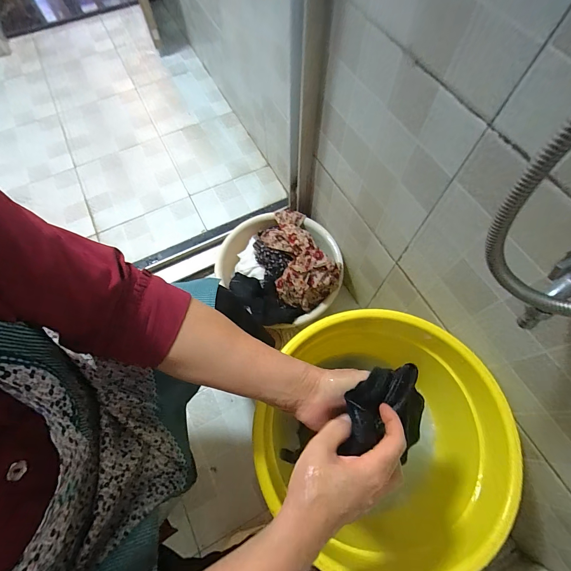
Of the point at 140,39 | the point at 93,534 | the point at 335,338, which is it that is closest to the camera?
the point at 93,534

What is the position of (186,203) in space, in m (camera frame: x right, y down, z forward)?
(-0.318, -0.263, 0.991)

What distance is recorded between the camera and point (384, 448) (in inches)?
10.99

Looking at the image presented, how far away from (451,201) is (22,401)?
19.32 inches

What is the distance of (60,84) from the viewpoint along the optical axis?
51.31 inches

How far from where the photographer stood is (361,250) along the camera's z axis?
735 millimetres

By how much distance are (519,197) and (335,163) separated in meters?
0.47

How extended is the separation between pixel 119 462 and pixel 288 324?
0.43 m

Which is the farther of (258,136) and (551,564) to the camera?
(258,136)

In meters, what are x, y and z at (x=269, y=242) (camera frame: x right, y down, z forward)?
(-0.038, -0.106, 0.757)

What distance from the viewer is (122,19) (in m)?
1.52

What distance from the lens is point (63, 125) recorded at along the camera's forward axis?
1200mm

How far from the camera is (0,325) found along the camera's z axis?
0.20 metres

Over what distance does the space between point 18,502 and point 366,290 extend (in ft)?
2.35

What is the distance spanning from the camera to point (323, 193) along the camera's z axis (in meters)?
0.74

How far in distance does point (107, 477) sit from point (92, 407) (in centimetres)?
7.4

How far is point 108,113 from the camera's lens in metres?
1.20

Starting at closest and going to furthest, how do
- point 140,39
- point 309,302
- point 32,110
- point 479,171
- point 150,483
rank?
1. point 479,171
2. point 150,483
3. point 309,302
4. point 32,110
5. point 140,39

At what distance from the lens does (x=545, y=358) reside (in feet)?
1.26

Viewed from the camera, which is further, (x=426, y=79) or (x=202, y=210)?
(x=202, y=210)

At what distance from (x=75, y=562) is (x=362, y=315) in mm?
448

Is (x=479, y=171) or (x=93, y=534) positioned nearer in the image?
(x=93, y=534)

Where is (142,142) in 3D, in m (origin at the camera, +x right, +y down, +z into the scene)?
(-0.519, -0.520, 1.124)
